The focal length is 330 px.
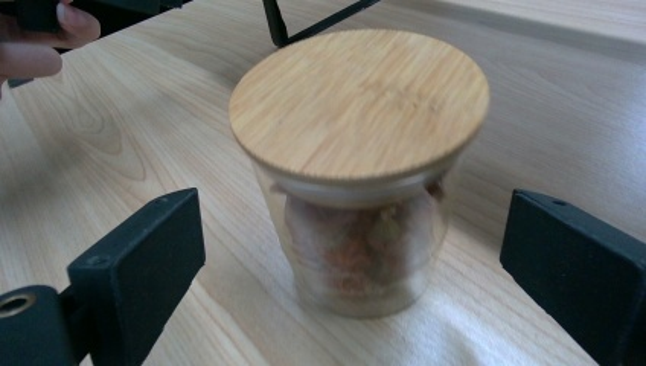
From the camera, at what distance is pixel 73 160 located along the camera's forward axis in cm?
24.2

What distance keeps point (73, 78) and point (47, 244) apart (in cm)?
23.3

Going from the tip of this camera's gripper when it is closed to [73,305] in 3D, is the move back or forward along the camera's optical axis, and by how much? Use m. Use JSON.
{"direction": "back", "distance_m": 0.055}

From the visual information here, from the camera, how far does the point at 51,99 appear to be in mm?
312

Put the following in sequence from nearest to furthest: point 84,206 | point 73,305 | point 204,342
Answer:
point 73,305
point 204,342
point 84,206

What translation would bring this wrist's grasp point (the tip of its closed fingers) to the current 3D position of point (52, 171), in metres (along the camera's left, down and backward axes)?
(0.200, -0.015, -0.120)

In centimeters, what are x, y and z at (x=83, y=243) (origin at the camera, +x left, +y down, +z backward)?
(13.7, 3.5, -18.8)

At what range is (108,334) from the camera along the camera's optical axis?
0.06 metres

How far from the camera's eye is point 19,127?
0.916ft

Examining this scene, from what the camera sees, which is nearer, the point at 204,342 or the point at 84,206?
the point at 204,342

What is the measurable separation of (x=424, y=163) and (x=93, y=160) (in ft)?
0.82

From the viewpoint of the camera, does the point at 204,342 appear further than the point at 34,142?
No

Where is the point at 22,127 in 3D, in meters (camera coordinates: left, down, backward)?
(0.254, -0.047, -0.279)

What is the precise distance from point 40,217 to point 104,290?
0.648 ft

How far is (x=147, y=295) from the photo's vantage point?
6.7 cm

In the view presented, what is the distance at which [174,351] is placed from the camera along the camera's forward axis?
0.473ft

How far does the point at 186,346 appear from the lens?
0.476 feet

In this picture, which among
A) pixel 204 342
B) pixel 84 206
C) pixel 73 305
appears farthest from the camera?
pixel 84 206

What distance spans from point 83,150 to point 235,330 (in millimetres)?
199

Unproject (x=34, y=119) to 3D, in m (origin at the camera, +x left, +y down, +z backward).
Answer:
(0.250, -0.055, -0.286)

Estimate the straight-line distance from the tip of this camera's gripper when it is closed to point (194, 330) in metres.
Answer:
0.10

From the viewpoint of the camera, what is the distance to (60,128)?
0.896 feet

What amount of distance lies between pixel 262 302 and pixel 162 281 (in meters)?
0.09

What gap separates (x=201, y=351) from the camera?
143 millimetres

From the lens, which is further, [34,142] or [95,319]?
[34,142]

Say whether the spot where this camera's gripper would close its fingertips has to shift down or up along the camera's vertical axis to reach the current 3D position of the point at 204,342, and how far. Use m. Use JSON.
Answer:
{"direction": "down", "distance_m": 0.064}

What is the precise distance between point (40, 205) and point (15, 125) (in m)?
0.13
